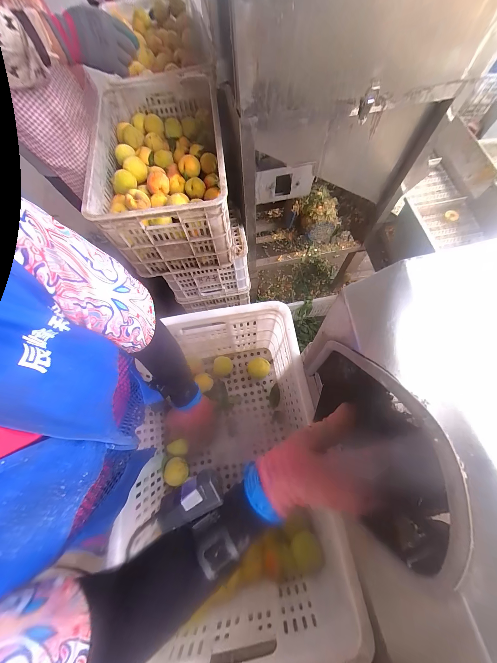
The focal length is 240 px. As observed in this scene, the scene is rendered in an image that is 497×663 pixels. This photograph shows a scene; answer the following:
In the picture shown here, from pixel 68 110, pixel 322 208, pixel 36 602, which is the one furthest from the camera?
pixel 322 208

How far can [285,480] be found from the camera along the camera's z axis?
244 millimetres

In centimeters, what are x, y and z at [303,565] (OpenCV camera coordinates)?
(10.9, 46.1, 46.5)

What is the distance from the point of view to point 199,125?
77.1 cm

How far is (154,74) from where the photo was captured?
762 millimetres

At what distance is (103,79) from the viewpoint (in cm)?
71.7

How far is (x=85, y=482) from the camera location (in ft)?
0.696

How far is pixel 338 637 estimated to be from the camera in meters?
0.332

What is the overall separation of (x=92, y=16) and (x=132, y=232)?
40.2 cm

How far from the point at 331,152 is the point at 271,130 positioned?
0.216 metres

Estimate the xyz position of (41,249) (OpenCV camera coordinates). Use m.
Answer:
(-0.160, -0.064, 0.182)

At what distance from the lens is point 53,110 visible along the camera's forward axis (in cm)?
57.7

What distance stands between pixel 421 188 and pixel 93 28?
1408mm

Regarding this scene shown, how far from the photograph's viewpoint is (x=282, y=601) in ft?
1.325

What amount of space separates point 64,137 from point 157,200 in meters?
0.275

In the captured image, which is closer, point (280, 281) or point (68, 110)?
point (68, 110)

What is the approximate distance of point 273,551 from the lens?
1.600ft

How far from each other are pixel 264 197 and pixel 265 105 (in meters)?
0.266

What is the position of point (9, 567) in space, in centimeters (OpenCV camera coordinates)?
(-17.1, 16.9, 16.9)

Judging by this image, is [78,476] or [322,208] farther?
[322,208]

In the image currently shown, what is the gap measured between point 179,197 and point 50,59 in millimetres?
339

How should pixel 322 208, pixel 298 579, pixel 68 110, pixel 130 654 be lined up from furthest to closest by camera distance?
pixel 322 208, pixel 68 110, pixel 298 579, pixel 130 654

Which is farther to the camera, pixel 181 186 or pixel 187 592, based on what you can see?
pixel 181 186
